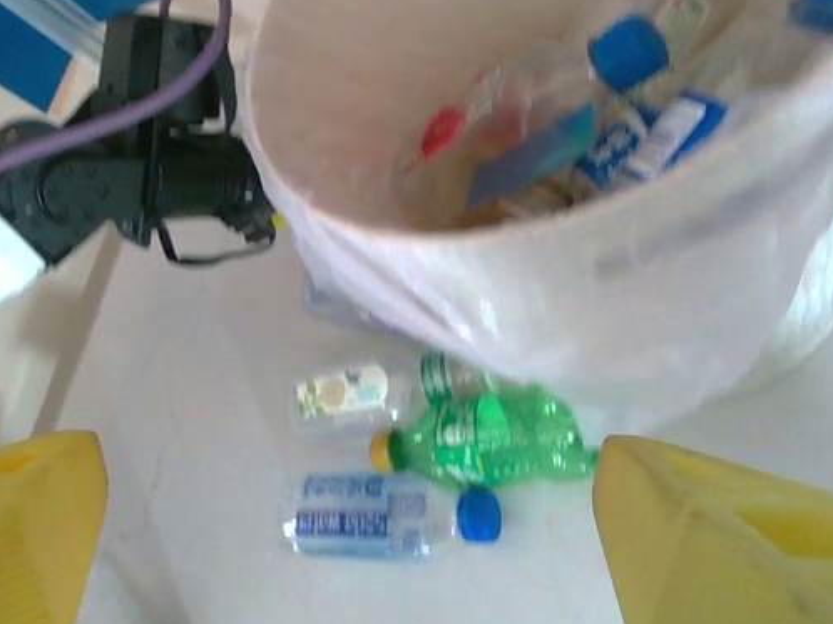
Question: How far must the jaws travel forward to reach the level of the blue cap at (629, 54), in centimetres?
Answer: approximately 23.3cm

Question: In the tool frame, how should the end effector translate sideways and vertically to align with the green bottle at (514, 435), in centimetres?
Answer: 10.5cm to the right / 22.8cm down

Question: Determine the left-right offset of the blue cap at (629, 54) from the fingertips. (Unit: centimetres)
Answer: 12.7cm to the right

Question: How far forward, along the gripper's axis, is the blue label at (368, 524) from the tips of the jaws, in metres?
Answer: approximately 0.235m

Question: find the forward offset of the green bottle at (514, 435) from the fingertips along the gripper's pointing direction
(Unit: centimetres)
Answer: approximately 24.2cm

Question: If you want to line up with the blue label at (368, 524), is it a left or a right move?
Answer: right

